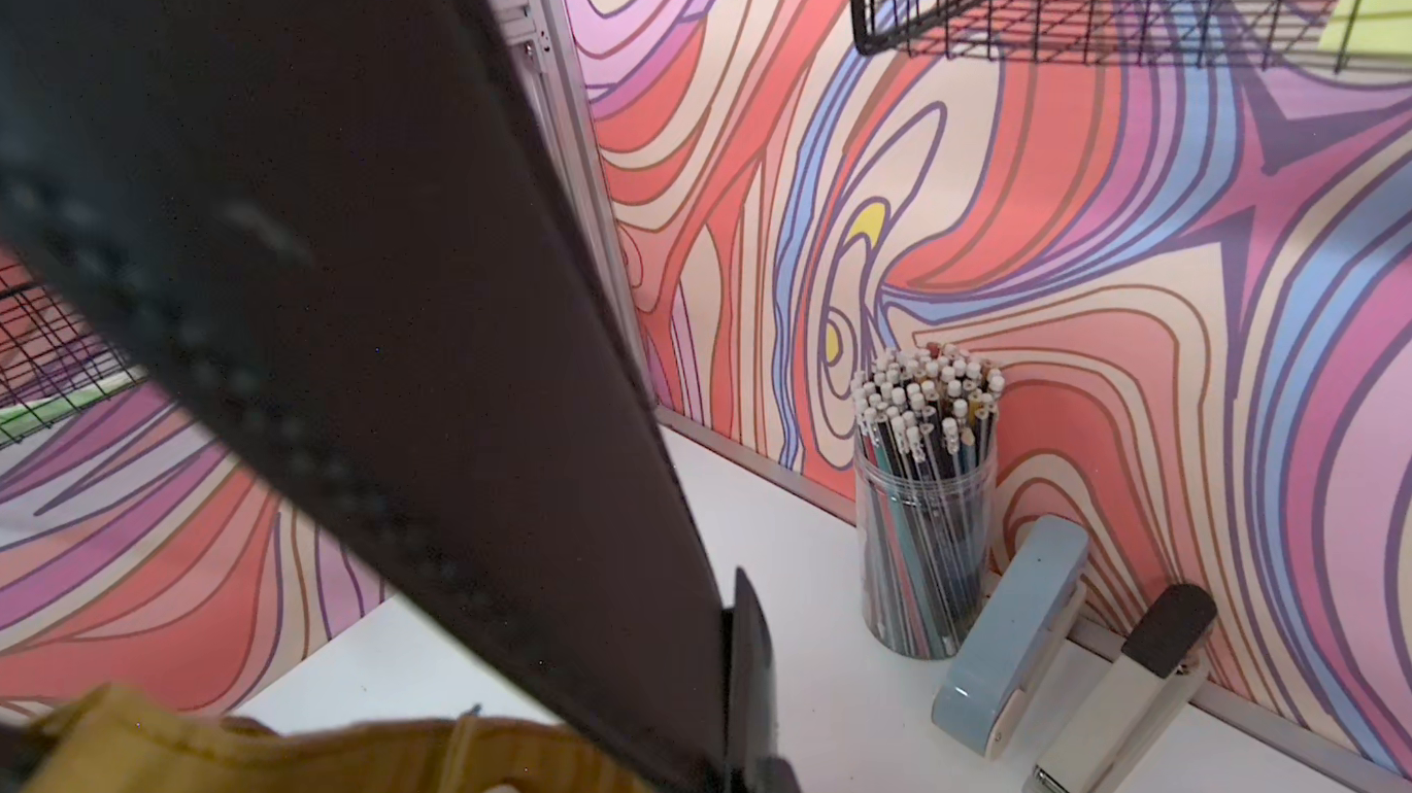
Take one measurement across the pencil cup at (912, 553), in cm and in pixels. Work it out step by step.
Physical span ≈ 7.7 cm
Edge pixels: (863, 552), (985, 556)
Span in pixels = √((985 − 863)² + (556 − 552)²) = 122 px
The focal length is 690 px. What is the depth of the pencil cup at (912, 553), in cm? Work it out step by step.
Depth = focal length × physical span ÷ span in pixels = 690 × 7.7 ÷ 122 = 43.5 cm
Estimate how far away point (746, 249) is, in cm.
58.1
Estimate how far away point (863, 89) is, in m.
0.444
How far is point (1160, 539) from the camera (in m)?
0.438
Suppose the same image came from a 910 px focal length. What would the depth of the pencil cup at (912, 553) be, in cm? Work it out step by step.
Depth = focal length × physical span ÷ span in pixels = 910 × 7.7 ÷ 122 = 57.4 cm
